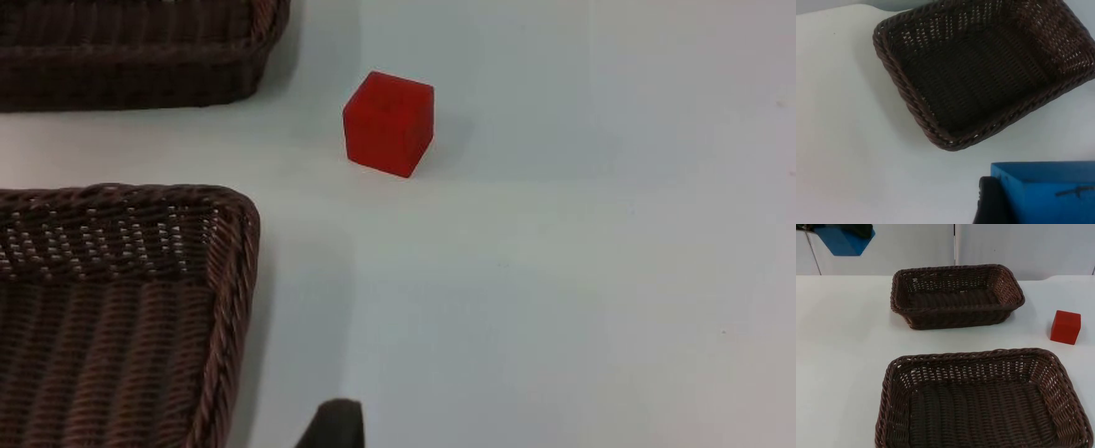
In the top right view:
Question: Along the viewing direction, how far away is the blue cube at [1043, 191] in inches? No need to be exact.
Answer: 3 in.

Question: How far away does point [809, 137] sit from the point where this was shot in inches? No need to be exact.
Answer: 14 in.

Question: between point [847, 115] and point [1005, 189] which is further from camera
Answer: Point [847, 115].

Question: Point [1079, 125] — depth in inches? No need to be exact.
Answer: 18 in.

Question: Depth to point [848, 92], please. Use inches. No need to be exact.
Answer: 16 in.

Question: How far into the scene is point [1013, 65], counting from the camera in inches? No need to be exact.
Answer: 17 in.

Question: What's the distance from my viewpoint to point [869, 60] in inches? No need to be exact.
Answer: 17 in.

